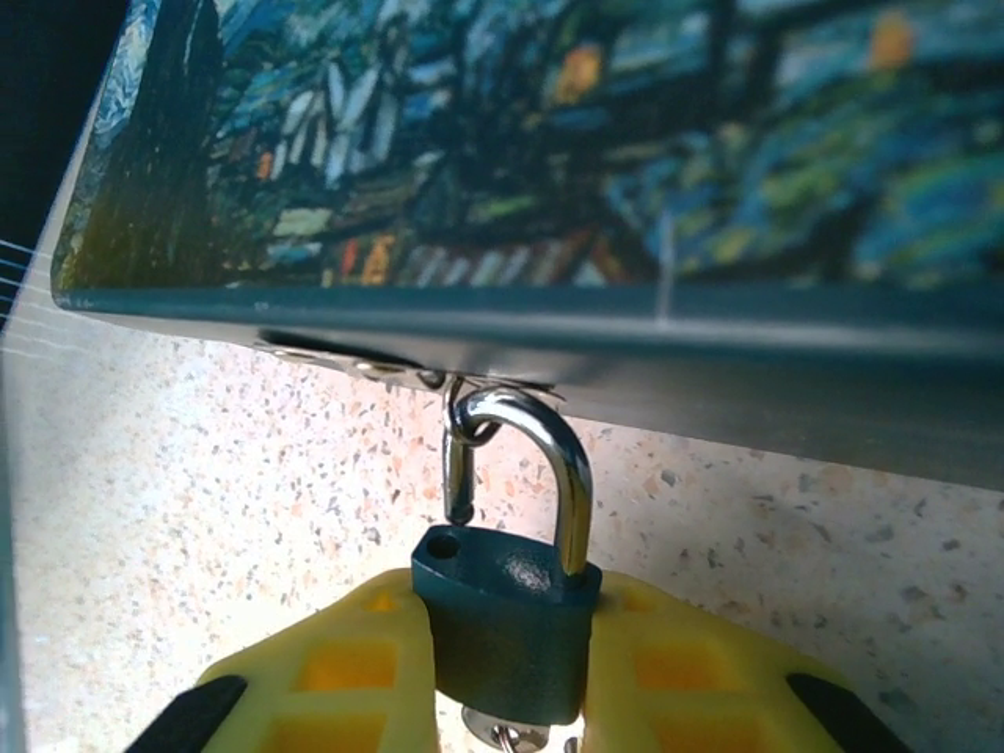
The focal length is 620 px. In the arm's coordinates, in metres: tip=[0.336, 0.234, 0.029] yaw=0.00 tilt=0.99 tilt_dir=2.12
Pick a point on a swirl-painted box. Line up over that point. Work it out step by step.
Swirl-painted box: pixel (596, 141)
Spot straight below the gripper: (589, 607)
Offset right in the image ~ 0.047 m
Offset up in the image ~ 0.030 m
Image right, in the arm's axes = (cos(yaw), sin(yaw)) = (cos(0.00), sin(0.00)) = (1.000, 0.000)
Image up, in the arm's axes = (-sin(yaw), cos(yaw)) = (0.000, 1.000)
Move = offset right * image right + offset up * image up = 0.047 * (1.000, 0.000) + 0.030 * (0.000, 1.000) = (0.047, 0.030) m
New position = tip + move = (0.336, 0.234) + (0.047, 0.030) = (0.383, 0.264) m
Length of the move = sqrt(0.047**2 + 0.030**2) = 0.056 m
Lined up before the move (within 0.02 m)? 0.056 >= 0.02, so no
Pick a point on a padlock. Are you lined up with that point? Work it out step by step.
Padlock: pixel (509, 584)
Spot straight below the gripper: (589, 607)
Offset right in the image ~ 0.010 m (as if seen from straight overhead; perspective puts the point's pixel left of the landing spot)
Offset up in the image ~ 0.004 m
Image right, in the arm's axes = (cos(yaw), sin(yaw)) = (cos(0.00), sin(0.00)) = (1.000, 0.000)
Image up, in the arm's axes = (-sin(yaw), cos(yaw)) = (0.000, 1.000)
Move = offset right * image right + offset up * image up = 0.010 * (1.000, 0.000) + 0.004 * (0.000, 1.000) = (0.010, 0.004) m
New position = tip + move = (0.336, 0.234) + (0.010, 0.004) = (0.346, 0.238) m
Length of the move = sqrt(0.010**2 + 0.004**2) = 0.011 m
Lined up (within 0.02 m)? 0.011 < 0.02, so yes
